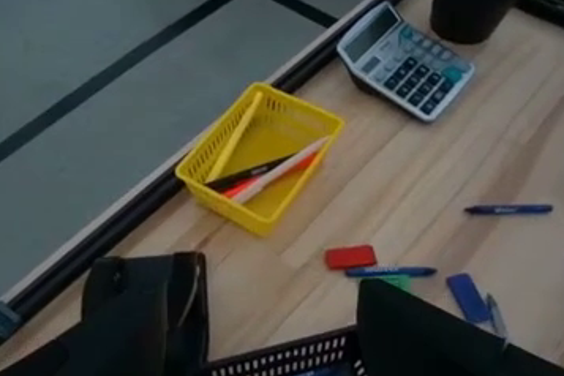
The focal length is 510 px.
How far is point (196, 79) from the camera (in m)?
1.86
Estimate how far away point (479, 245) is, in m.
0.51
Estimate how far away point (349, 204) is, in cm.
54.3
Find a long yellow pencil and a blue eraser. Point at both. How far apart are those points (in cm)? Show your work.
Long yellow pencil: pixel (258, 100), depth ≈ 55.9 cm
Blue eraser: pixel (462, 285), depth ≈ 48.5 cm
Offset in the image plane ≈ 27.0 cm
Depth offset = 55.9 − 48.5 = 7.4 cm
Total distance = √(offset in the image plane² + depth offset²) = √(27.0² + 7.4²) = 28.0 cm
